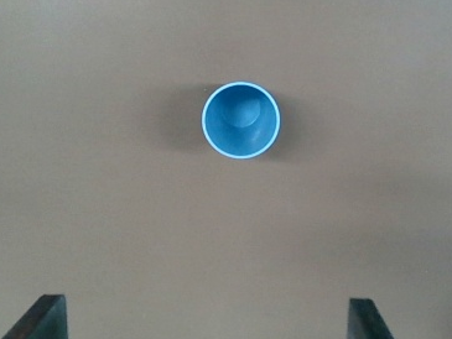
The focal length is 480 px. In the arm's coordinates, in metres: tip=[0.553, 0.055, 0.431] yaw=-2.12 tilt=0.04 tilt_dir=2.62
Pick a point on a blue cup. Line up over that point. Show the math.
Blue cup: pixel (242, 120)
Where the gripper would land: (230, 135)
Offset right in the image ~ 0.014 m
Offset up in the image ~ 0.012 m
Image right, in the arm's axes = (cos(yaw), sin(yaw)) = (cos(-2.12), sin(-2.12)) = (-0.522, -0.853)
Image up, in the arm's axes = (-sin(yaw), cos(yaw)) = (0.853, -0.522)
Move = offset right * image right + offset up * image up = 0.014 * (-0.522, -0.853) + 0.012 * (0.853, -0.522) = (0.003, -0.018) m
New position = tip + move = (0.553, 0.055) + (0.003, -0.018) = (0.556, 0.037) m
Length of the move = sqrt(0.003**2 + (-0.018)**2) = 0.018 m
Already lined up (within 0.02 m)? 0.018 < 0.02, so yes
